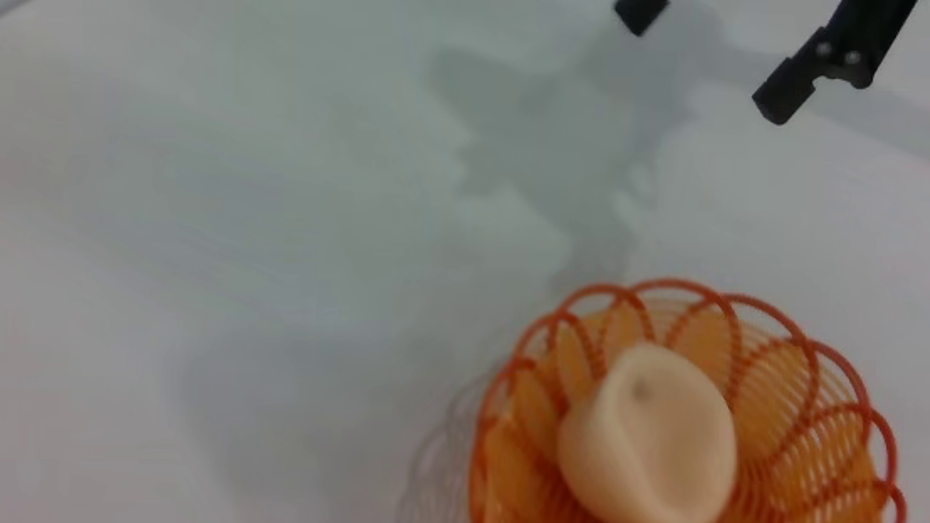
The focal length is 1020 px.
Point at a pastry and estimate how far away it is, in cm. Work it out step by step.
Position in the image: (648, 443)
Edges: (597, 517), (714, 385)
Span in pixels = √((714 - 597)² + (517 - 385)²) = 176 px
True span ≈ 6.0 cm
Distance = focal length · true span / span in pixels = 1020 · 6.0 / 176 = 34.8 cm
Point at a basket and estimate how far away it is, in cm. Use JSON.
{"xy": [846, 421], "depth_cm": 36.2}
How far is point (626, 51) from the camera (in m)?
0.61
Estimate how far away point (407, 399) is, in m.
0.39
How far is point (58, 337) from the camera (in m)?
0.38
